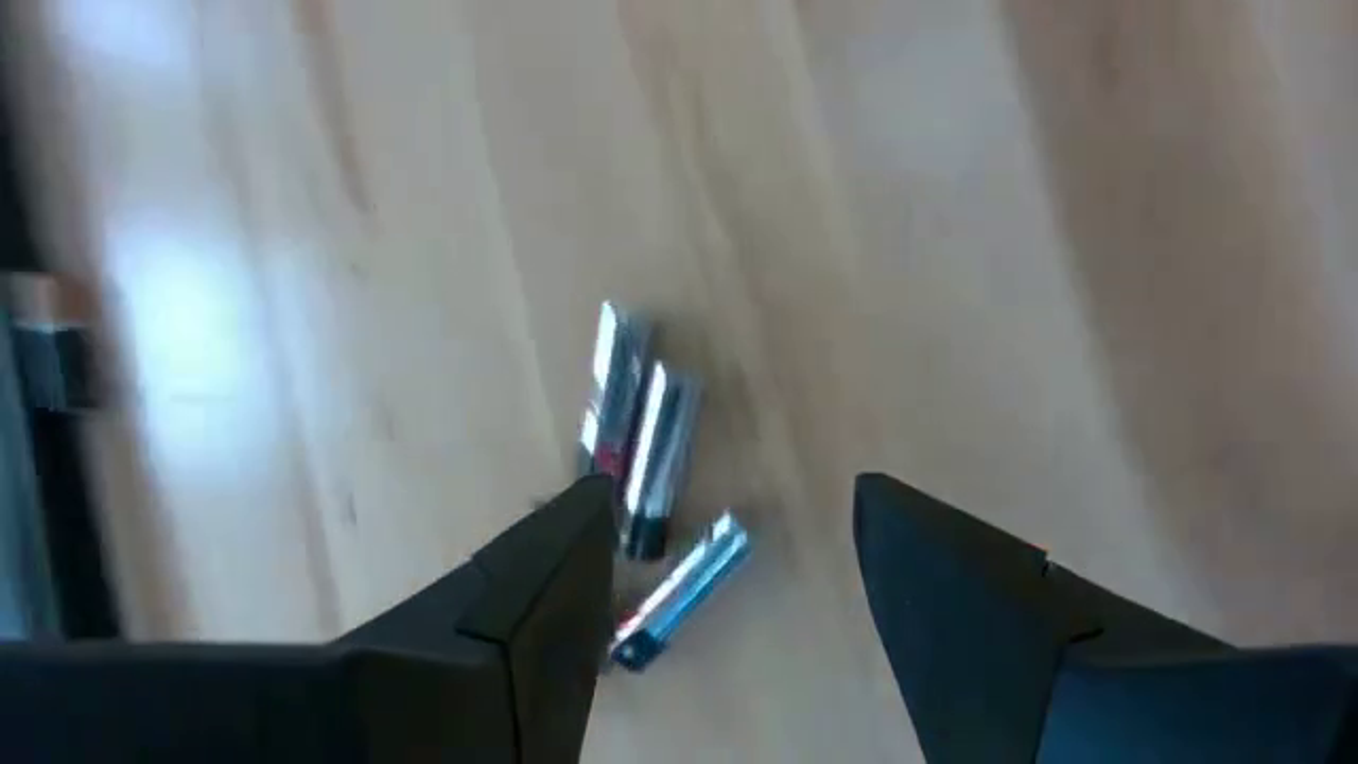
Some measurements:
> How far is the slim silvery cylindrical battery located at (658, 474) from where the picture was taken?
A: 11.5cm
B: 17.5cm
B
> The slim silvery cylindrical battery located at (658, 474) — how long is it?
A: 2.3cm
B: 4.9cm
B
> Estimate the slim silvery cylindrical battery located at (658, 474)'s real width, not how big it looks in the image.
1.4cm.
